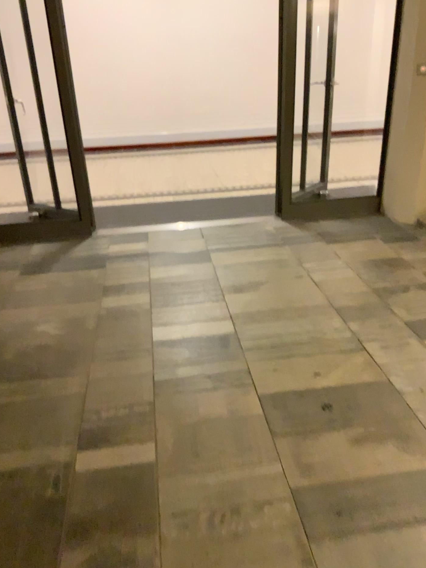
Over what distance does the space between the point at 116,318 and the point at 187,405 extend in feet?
2.98

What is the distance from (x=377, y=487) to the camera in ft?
5.58

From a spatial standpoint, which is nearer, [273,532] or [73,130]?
[273,532]

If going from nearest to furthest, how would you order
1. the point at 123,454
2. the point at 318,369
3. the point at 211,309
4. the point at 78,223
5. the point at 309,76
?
the point at 123,454 → the point at 318,369 → the point at 211,309 → the point at 78,223 → the point at 309,76

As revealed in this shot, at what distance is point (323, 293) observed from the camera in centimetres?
302

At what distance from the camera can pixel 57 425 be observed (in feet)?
6.65

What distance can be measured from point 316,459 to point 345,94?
3897mm

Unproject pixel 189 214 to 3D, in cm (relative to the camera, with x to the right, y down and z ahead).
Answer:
(-22, -65, 451)

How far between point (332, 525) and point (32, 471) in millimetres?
1085

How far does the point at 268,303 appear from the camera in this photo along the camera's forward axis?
295cm

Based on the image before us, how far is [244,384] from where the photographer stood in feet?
7.34

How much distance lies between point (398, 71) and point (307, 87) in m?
1.12

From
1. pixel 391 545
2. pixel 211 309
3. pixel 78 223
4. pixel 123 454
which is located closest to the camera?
pixel 391 545

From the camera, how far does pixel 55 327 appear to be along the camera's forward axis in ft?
9.09

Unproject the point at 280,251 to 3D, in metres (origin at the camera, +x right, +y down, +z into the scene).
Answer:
(0.51, -0.25, 3.69)

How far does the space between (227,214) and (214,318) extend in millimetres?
1888

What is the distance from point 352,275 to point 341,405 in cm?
134

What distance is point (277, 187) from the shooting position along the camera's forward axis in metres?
4.37

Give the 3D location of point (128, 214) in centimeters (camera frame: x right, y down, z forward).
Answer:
(-79, -65, 453)

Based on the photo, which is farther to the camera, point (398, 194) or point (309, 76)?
point (309, 76)

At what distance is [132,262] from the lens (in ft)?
11.8

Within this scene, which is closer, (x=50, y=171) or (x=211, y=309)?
(x=211, y=309)

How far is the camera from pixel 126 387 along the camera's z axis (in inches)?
88.6
